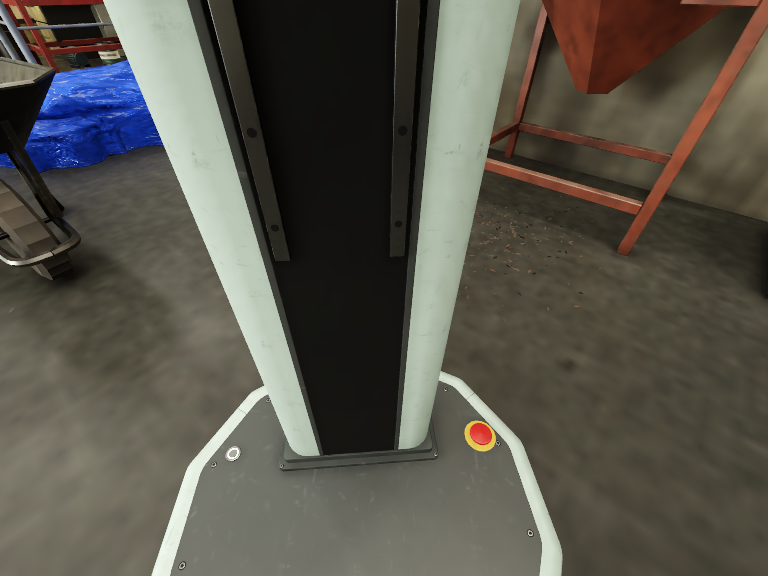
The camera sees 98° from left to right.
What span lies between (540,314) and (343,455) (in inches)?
31.88

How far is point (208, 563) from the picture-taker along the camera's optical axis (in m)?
0.405

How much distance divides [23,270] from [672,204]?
2.697m

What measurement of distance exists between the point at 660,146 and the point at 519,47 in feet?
2.805

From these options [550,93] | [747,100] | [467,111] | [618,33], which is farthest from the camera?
[550,93]

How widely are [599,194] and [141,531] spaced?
1.603 metres

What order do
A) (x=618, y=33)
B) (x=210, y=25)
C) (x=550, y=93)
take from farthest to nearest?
(x=550, y=93) → (x=618, y=33) → (x=210, y=25)

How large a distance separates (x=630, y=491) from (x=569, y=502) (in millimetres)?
135

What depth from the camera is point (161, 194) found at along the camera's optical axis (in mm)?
1628

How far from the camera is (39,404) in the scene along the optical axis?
81.9 cm

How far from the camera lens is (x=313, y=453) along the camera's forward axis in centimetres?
47.5

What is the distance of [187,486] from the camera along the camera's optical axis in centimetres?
46.8

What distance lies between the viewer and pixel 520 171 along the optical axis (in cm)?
138.5

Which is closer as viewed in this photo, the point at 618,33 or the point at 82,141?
the point at 618,33

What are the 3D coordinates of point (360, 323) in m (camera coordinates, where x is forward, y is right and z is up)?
(0.298, -0.021, -0.031)

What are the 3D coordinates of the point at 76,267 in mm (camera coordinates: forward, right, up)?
(1210, -1105, 74)

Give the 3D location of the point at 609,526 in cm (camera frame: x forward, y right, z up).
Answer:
(64.4, 43.1, -45.6)

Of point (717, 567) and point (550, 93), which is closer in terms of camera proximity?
point (717, 567)

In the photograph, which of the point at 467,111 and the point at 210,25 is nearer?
the point at 210,25

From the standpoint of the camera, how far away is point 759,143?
1.385m

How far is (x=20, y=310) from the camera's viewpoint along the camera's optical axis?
1.051 m

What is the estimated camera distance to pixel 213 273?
1191 mm

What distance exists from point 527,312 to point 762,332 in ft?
2.249
